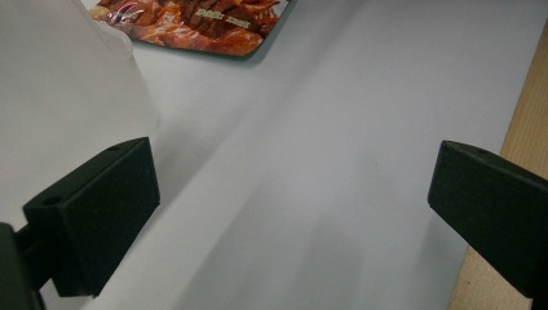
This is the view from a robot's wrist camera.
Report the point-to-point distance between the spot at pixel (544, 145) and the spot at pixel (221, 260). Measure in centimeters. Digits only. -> 17.4
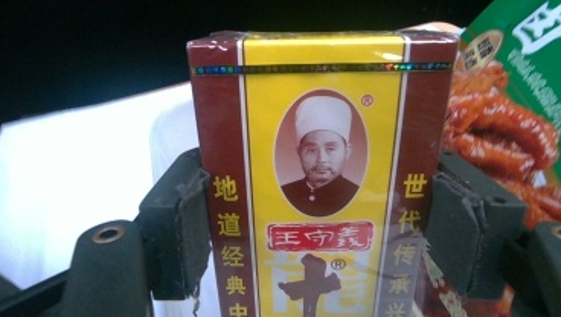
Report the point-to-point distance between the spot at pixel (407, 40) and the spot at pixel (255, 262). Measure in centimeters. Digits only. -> 6.9
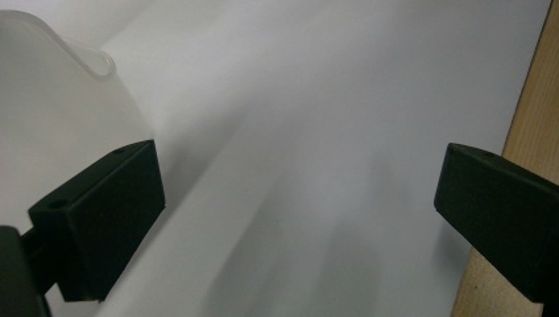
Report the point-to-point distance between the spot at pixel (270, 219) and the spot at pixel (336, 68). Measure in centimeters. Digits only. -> 10.8
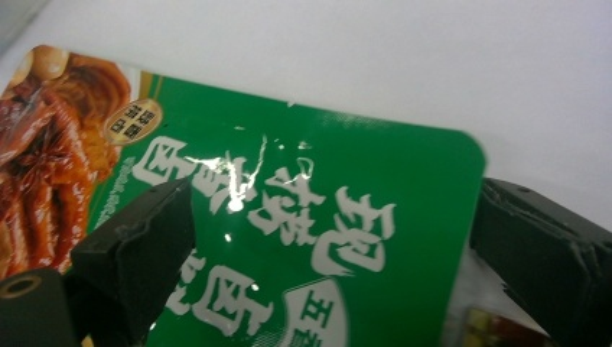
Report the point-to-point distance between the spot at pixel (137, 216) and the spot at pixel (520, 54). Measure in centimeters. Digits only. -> 13.6
